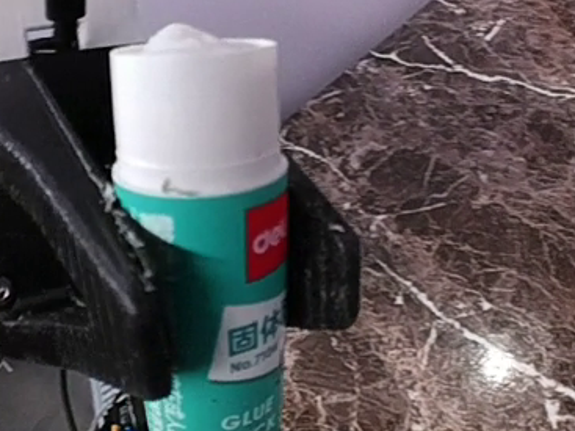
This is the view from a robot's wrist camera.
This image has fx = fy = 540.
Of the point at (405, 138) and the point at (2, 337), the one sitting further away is the point at (405, 138).
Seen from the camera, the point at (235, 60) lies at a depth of 6 centimetres.
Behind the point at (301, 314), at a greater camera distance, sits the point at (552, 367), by 24 centimetres.
